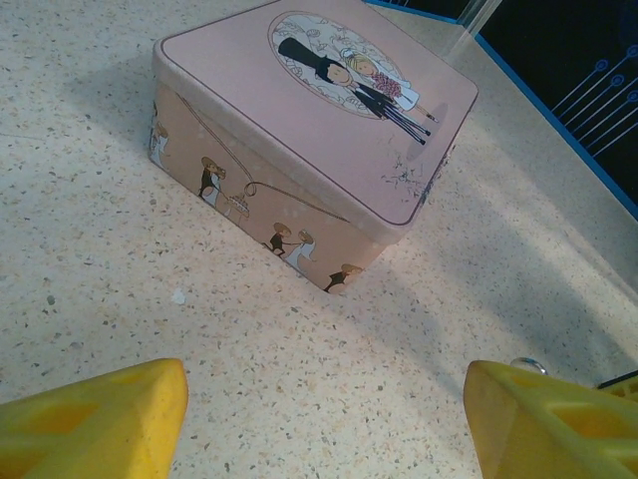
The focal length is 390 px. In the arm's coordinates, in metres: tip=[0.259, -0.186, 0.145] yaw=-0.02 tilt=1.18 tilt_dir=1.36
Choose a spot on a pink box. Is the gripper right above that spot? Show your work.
Pink box: pixel (329, 130)
Spot straight below the gripper: (211, 462)
Gap right in the image: about 0.024 m
Gap up in the image: about 0.167 m
Image right, in the arm's axes = (cos(yaw), sin(yaw)) = (cos(-0.02), sin(-0.02)) = (1.000, -0.020)
Image up, in the arm's axes = (-sin(yaw), cos(yaw)) = (0.020, 1.000)
Move = gap right * image right + gap up * image up = 0.024 * (1.000, -0.020) + 0.167 * (0.020, 1.000) = (0.027, 0.167) m
Goal = tip + move = (0.259, -0.186) + (0.027, 0.167) = (0.286, -0.019) m
Distance to move = sqrt(0.027^2 + 0.167^2) = 0.169 m
Lined up (within 0.02 m)? 0.169 >= 0.02, so no
